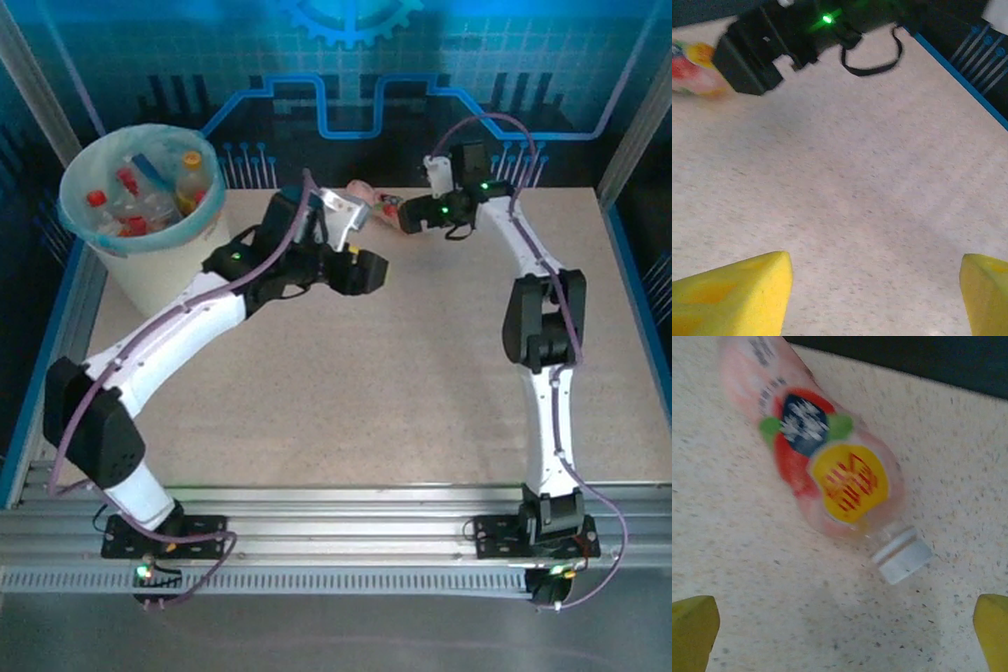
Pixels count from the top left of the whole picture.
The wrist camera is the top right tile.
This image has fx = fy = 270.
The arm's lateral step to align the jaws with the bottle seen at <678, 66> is 24.2 centimeters to the left.
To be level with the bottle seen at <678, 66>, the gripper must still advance 27.8 centimeters.
